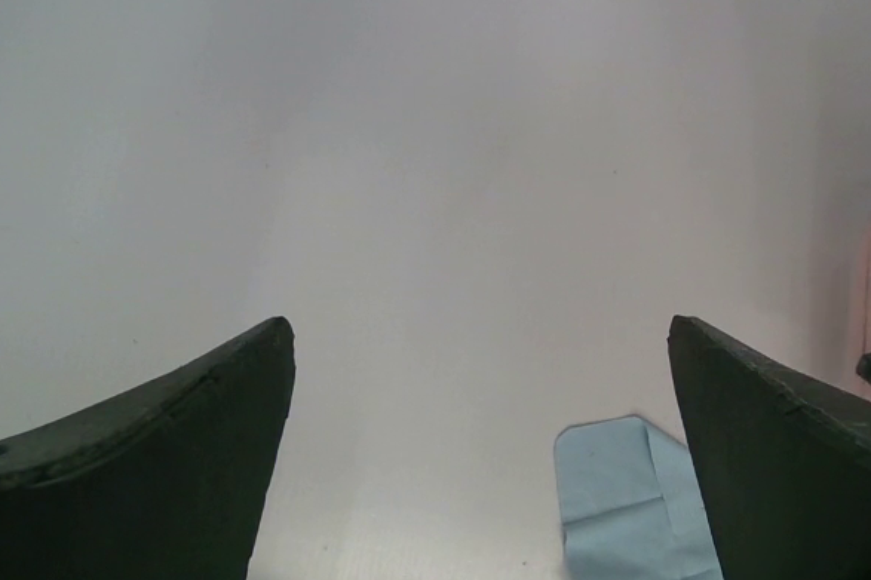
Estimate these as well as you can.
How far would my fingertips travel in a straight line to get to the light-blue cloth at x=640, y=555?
It's 0.277 m.
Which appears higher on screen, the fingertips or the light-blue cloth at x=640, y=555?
The fingertips are higher in the image.
